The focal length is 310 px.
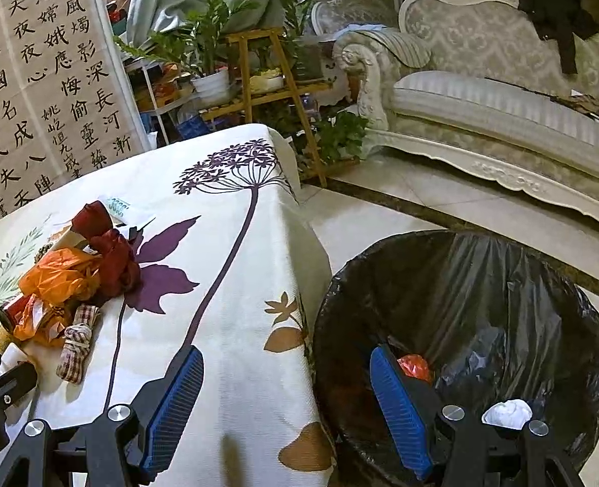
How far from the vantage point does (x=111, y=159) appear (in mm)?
950

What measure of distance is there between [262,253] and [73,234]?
138 mm

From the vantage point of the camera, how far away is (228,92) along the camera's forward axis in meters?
1.128

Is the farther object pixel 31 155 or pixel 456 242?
pixel 31 155

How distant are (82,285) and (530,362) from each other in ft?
1.268

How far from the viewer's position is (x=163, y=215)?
263 mm

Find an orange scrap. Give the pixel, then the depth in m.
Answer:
(414,367), 0.263 m

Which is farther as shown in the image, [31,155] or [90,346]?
[31,155]

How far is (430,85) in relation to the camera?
120.5cm

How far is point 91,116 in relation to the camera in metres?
0.831

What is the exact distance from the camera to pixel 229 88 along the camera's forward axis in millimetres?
1123

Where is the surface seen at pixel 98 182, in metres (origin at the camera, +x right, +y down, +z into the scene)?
(-0.288, -0.094, 0.379)

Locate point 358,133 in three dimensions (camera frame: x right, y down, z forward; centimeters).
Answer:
(27.2, -51.3, 137.2)

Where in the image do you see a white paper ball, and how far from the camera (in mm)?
[507,412], 198 mm

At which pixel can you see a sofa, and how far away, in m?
(515,112), 0.987 m

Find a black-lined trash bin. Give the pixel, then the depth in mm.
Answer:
(439, 290), 312 mm

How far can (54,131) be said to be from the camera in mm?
738

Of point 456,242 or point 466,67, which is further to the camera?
point 466,67

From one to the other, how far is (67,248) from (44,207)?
0.324 metres

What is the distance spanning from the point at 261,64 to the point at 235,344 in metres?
1.272

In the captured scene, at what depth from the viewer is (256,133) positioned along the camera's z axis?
0.384 meters
